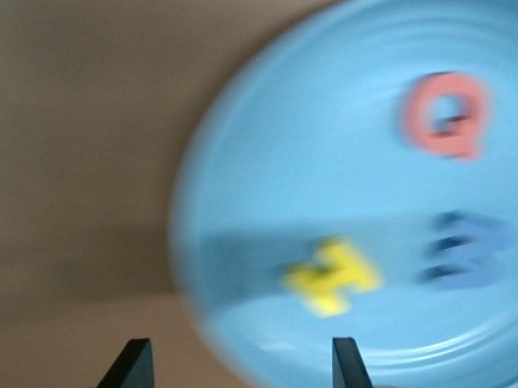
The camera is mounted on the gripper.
[INFO] forward gap from the fingertips along the gripper's axis to the blue plate at (282, 159): 3.3 cm
[INFO] jaw alignment to the blue plate at (282, 159): 1.5 cm right / 6.7 cm up
